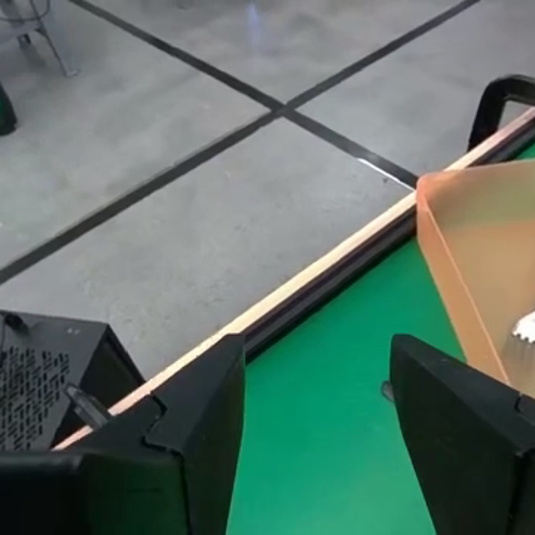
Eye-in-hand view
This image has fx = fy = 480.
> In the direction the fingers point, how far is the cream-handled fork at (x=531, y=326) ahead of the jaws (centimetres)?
Looks like 27 cm.
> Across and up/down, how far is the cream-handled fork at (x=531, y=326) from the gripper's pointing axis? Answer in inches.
The gripper should go 8 in right and 5 in down.
